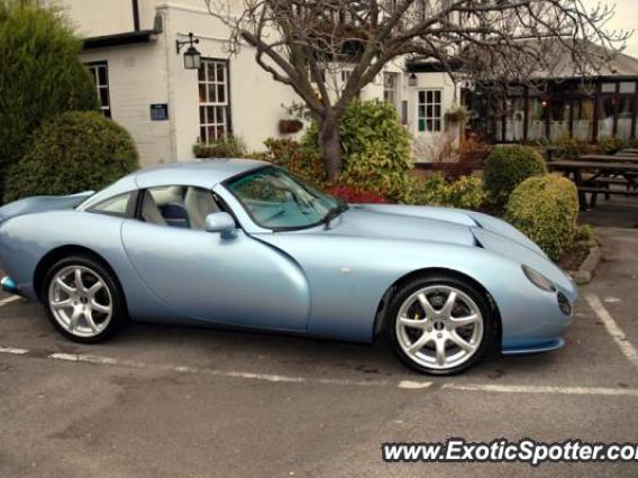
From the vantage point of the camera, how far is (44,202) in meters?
5.97

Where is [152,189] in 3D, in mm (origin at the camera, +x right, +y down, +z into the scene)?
(-1268, -380, 5173)

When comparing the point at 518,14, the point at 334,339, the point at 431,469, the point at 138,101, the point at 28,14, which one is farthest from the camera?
the point at 138,101

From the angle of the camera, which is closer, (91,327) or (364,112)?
(91,327)

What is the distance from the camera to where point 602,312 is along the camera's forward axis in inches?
232

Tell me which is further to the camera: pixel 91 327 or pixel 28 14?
pixel 28 14

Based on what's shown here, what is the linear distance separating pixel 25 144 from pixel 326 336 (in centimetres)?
647

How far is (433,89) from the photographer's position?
2168 centimetres

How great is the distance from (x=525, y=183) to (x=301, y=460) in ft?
18.7

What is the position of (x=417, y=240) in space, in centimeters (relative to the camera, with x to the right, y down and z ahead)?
(66, 1, 459)

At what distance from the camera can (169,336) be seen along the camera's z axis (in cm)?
542

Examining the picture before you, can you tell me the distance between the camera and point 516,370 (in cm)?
458

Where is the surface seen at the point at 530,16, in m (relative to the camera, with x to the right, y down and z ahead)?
(2.53, -2.67, 8.23)

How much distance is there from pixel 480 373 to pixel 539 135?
20.9 meters

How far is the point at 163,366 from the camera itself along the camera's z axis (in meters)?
4.79

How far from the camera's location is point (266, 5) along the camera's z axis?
27.0ft

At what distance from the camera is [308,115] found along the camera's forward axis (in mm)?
14959

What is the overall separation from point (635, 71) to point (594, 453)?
68.7ft

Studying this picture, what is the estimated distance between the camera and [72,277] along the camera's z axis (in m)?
5.20

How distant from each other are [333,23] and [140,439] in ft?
22.6

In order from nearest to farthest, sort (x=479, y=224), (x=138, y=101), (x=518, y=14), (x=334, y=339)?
(x=334, y=339)
(x=479, y=224)
(x=518, y=14)
(x=138, y=101)

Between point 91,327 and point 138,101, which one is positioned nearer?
point 91,327

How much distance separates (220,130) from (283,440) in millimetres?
10481
